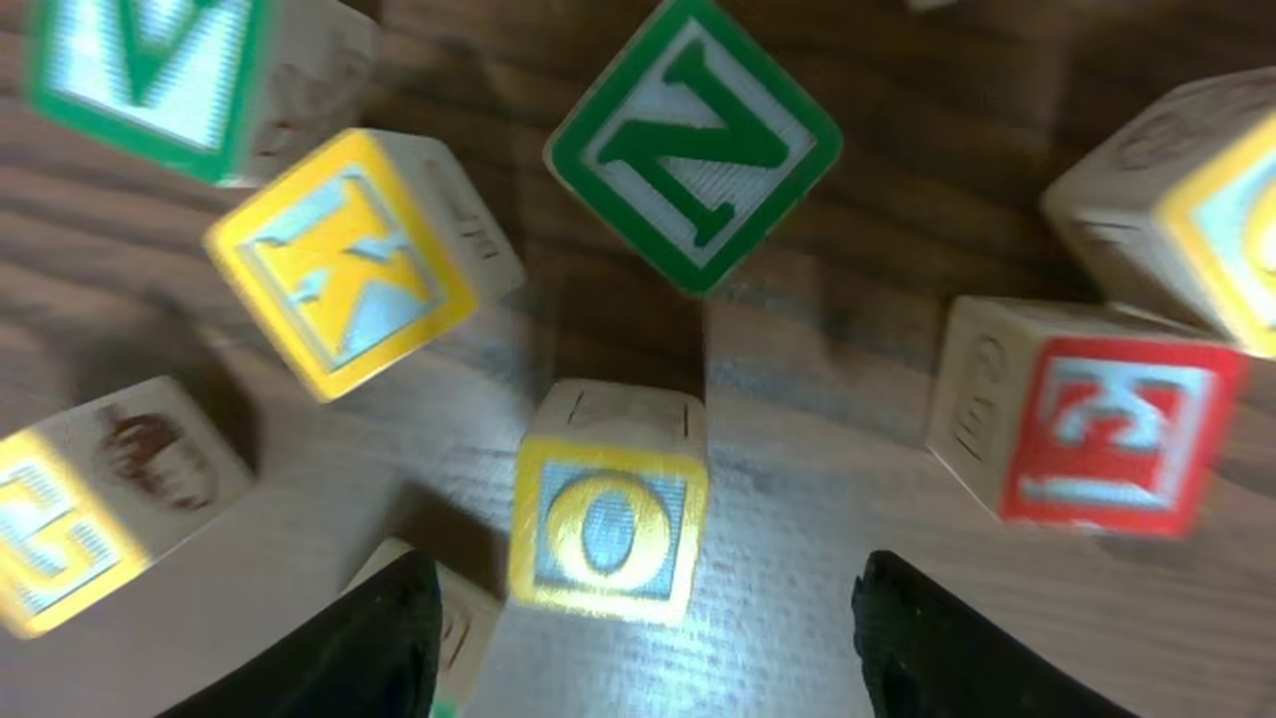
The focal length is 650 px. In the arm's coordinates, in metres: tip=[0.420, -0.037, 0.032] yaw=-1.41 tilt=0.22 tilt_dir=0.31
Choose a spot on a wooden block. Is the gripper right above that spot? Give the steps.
Wooden block: at (613, 451)
Going straight down, the gripper lands at: (638, 560)
Error right in the picture ~ -0.004 m
Error up in the picture ~ 0.019 m
Picture right, in the arm's axes = (cos(yaw), sin(yaw)) = (cos(-1.41), sin(-1.41)) = (0.160, -0.987)
Picture up, in the arm's axes = (-sin(yaw), cos(yaw)) = (0.987, 0.160)
Move = error right * picture right + error up * picture up = -0.004 * (0.160, -0.987) + 0.019 * (0.987, 0.160) = (0.018, 0.007) m
New position = tip + move = (0.420, -0.037) + (0.018, 0.007) = (0.438, -0.030) m
Length of the move = sqrt(0.018**2 + 0.007**2) = 0.019 m
Lined up (within 0.02 m)? 0.019 < 0.02, so yes
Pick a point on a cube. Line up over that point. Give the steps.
Cube: at (361, 252)
Going straight down, the gripper lands at: (638, 560)
Error right in the picture ~ -0.040 m
Error up in the picture ~ 0.048 m
Picture right, in the arm's axes = (cos(yaw), sin(yaw)) = (cos(-1.41), sin(-1.41)) = (0.160, -0.987)
Picture up, in the arm's axes = (-sin(yaw), cos(yaw)) = (0.987, 0.160)
Move = error right * picture right + error up * picture up = -0.040 * (0.160, -0.987) + 0.048 * (0.987, 0.160) = (0.041, 0.047) m
New position = tip + move = (0.420, -0.037) + (0.041, 0.047) = (0.461, 0.010) m
Length of the move = sqrt(0.041**2 + 0.047**2) = 0.062 m
Lined up already (within 0.02 m)? 0.062 >= 0.02, so no
